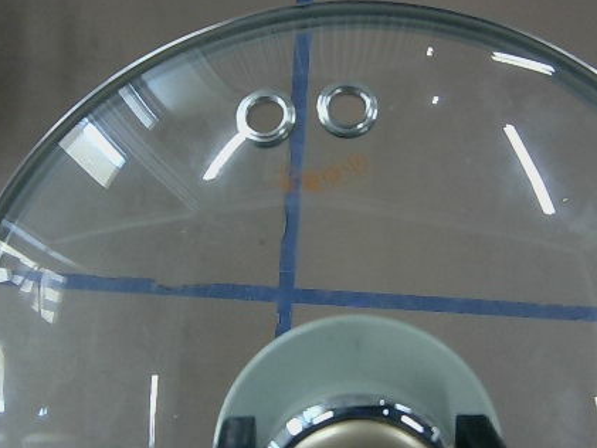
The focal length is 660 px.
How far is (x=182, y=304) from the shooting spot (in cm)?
37.1

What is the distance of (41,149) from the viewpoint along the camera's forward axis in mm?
194

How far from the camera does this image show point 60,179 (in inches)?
8.08

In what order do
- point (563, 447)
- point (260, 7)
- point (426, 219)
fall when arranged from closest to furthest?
point (426, 219)
point (260, 7)
point (563, 447)

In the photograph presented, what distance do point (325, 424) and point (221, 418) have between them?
0.034 meters

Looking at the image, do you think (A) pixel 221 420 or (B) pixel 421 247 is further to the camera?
(B) pixel 421 247

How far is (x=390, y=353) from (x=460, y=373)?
1.8 centimetres

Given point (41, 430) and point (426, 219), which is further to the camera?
point (426, 219)

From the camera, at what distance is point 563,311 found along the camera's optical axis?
405mm

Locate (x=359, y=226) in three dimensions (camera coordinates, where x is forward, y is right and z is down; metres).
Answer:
(0.372, 0.035, 0.001)

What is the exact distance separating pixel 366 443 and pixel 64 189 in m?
0.129

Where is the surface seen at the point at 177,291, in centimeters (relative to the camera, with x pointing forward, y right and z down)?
(36.7, -6.7, 3.7)

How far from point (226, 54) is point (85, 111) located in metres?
0.045

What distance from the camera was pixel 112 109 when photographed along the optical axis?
0.200m

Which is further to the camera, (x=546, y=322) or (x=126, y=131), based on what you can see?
(x=546, y=322)

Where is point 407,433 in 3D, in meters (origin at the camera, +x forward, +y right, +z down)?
(0.132, 0.022, 0.042)

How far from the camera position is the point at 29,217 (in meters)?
0.204

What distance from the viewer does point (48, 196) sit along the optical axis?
20.6cm

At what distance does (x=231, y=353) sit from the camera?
38.8cm

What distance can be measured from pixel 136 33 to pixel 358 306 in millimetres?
216

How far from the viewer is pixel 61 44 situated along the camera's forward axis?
0.390m

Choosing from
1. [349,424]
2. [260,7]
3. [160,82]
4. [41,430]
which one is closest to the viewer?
[349,424]
